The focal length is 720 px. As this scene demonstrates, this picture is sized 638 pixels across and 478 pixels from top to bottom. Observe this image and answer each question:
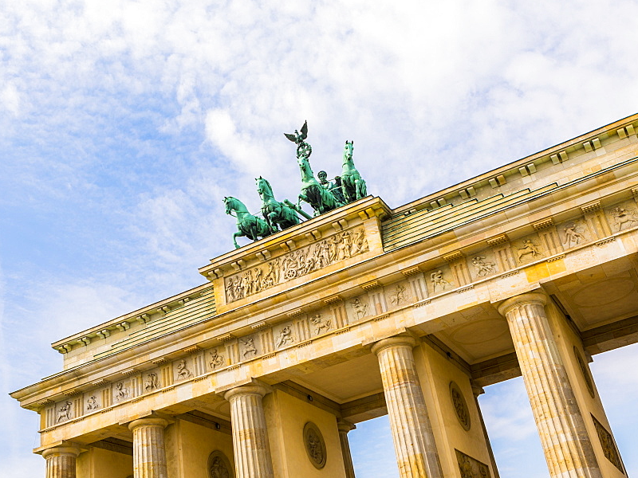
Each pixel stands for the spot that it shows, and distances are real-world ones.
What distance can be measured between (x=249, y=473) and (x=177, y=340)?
5.05 meters

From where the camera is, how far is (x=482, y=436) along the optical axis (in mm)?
23700

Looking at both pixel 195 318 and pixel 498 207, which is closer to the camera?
pixel 498 207

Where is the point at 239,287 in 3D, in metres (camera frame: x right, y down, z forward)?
(-2.72, 1.65, 24.59)

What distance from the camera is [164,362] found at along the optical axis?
24027 millimetres

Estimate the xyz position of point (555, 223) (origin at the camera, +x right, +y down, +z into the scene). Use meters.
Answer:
(6.45, -0.42, 19.54)

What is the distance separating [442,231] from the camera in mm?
20714

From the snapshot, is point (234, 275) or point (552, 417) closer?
point (552, 417)

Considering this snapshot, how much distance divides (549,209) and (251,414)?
35.3 ft

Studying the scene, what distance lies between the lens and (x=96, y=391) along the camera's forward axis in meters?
25.3

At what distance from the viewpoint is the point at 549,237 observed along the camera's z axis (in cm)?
1959

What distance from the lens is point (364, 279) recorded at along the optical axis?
69.7ft

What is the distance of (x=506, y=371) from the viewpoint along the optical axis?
25208 mm

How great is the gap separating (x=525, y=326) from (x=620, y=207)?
402 cm

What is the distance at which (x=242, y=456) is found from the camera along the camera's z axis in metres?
21.6

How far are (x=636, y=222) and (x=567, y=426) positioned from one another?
220 inches

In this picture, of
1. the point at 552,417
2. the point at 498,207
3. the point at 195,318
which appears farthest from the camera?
the point at 195,318

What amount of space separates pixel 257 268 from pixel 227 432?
665 cm

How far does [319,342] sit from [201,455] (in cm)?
698

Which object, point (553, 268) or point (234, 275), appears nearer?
point (553, 268)

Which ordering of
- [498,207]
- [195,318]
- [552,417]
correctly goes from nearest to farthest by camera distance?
1. [552,417]
2. [498,207]
3. [195,318]

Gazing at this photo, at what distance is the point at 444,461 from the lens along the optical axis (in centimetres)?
1992

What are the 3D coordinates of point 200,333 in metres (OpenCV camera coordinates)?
(-3.85, 3.07, 23.34)
